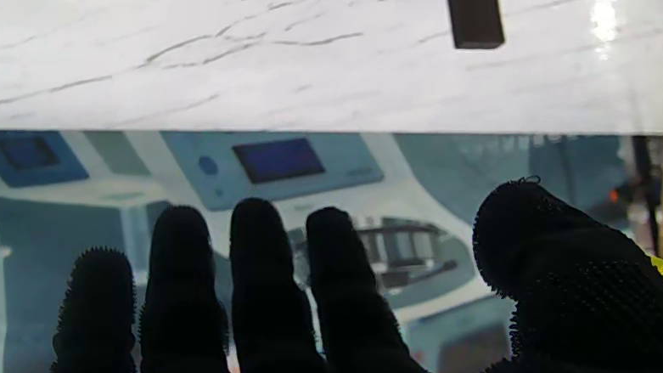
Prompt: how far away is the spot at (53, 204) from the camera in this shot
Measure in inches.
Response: 20.4 in

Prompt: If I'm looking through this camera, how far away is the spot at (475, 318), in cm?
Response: 80.0 cm

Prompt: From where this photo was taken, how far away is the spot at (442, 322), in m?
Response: 0.759 m

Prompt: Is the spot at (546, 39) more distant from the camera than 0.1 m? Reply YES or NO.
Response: YES

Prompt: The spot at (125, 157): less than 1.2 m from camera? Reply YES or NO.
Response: YES

